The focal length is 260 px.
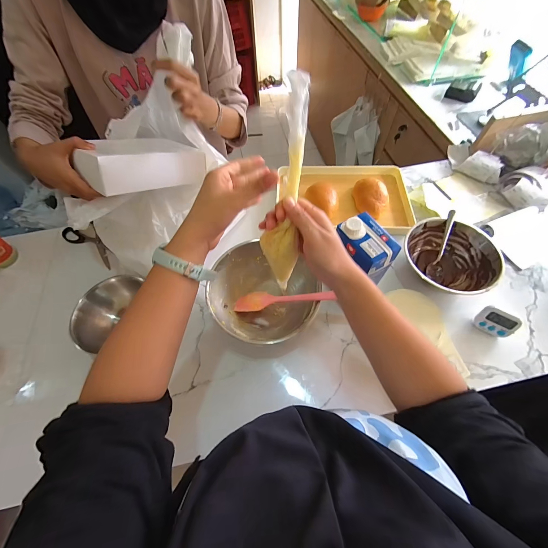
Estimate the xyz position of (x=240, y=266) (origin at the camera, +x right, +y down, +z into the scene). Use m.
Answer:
(-0.074, -0.016, 0.577)

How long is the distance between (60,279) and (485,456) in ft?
2.634

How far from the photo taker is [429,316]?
502 mm

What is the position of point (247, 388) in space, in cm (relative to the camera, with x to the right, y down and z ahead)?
(-5.0, 21.8, 49.3)

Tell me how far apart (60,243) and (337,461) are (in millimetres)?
788

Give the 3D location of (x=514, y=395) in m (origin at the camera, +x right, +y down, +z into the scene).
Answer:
(0.801, 0.404, 0.864)

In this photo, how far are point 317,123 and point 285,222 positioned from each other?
2.115 m

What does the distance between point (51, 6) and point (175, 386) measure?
0.700 metres

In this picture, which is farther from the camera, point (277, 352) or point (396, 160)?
point (396, 160)

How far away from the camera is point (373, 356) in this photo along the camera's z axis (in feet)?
1.093

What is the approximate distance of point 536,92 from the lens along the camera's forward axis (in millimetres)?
784

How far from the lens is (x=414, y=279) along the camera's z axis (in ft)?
1.876

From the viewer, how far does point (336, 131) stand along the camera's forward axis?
1.475 meters

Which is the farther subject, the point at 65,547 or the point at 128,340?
the point at 128,340

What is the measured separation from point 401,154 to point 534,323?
817mm

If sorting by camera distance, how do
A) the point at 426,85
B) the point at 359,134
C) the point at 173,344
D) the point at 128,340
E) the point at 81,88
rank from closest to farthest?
the point at 128,340
the point at 173,344
the point at 81,88
the point at 426,85
the point at 359,134

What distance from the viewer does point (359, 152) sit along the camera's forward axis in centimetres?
132.3

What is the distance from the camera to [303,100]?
28.5 centimetres

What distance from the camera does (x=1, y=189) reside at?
1506 millimetres

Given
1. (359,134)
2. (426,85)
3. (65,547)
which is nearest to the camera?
(65,547)

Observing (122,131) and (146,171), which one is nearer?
(146,171)

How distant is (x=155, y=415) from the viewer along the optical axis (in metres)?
0.276

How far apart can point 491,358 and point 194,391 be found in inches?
23.18
